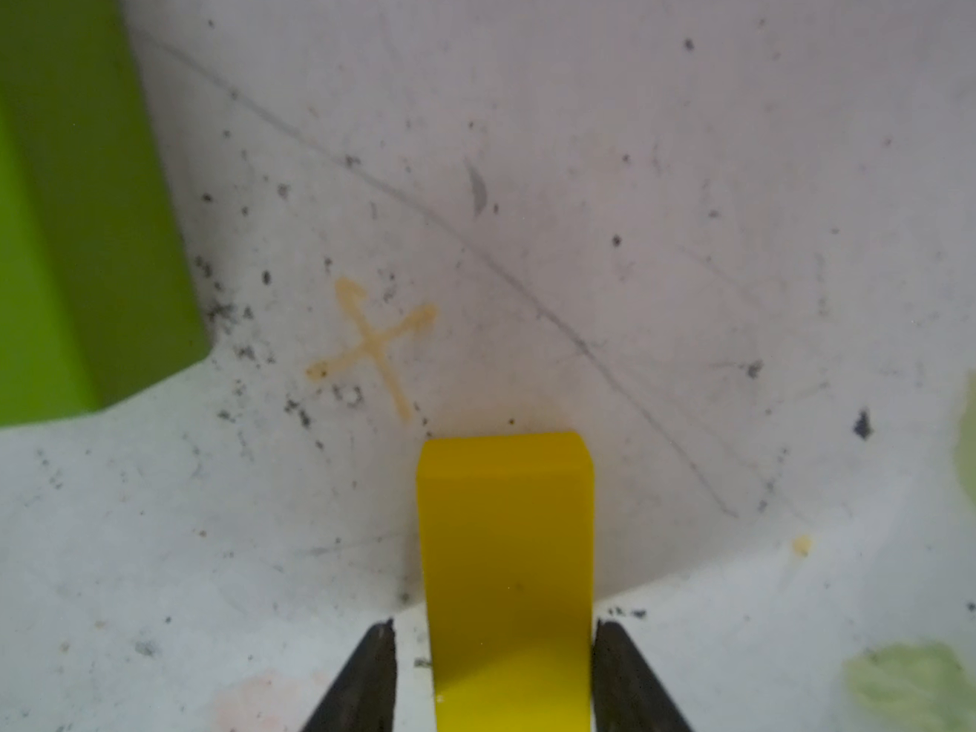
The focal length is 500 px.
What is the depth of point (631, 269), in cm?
9.0
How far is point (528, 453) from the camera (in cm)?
8.8
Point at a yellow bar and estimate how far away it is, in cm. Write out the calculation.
Location: (505, 491)
Endpoints: (427, 606), (591, 598)
Span in the image = sqrt((591 - 427)^2 + (606 - 598)^2) = 164 px
Real span: about 2.9 cm
Distance from the camera = focal length * real span / span in the image = 500 * 2.9 / 164 = 8.8 cm
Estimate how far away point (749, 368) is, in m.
0.095
